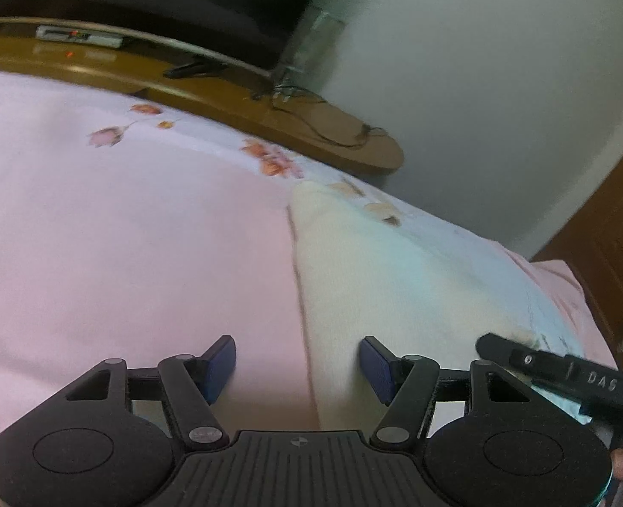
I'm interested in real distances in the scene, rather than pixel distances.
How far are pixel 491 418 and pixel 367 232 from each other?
167 millimetres

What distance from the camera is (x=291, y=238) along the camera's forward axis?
8.77 inches

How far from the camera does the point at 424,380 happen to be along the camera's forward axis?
8.5 centimetres

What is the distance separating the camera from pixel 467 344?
0.606 feet

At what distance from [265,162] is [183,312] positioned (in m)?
0.185

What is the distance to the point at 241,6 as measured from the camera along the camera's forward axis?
50.5 cm

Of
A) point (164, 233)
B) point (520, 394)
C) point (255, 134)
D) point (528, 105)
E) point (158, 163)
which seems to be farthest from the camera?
point (528, 105)

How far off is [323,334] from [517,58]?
124.6cm

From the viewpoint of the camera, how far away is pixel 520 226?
1.404 meters

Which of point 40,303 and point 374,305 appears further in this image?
point 374,305

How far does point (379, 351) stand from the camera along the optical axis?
0.126 m

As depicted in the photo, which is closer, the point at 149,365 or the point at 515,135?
the point at 149,365

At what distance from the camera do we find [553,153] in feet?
3.657

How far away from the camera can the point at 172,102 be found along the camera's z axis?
19.36 inches

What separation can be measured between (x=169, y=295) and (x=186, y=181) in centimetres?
9.9

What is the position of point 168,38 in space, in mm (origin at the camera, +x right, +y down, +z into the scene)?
(-298, -461, 524)

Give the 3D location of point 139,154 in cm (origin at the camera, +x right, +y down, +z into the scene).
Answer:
(-12.6, -7.5, 20.6)

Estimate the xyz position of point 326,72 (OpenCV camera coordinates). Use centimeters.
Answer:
(4.8, -53.9, 85.2)

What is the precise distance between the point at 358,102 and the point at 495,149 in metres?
0.612

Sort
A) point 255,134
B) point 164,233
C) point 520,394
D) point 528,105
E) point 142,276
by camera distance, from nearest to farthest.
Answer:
point 520,394 < point 142,276 < point 164,233 < point 255,134 < point 528,105

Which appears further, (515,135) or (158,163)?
(515,135)

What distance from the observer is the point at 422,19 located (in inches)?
29.43

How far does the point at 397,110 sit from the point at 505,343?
0.956 m
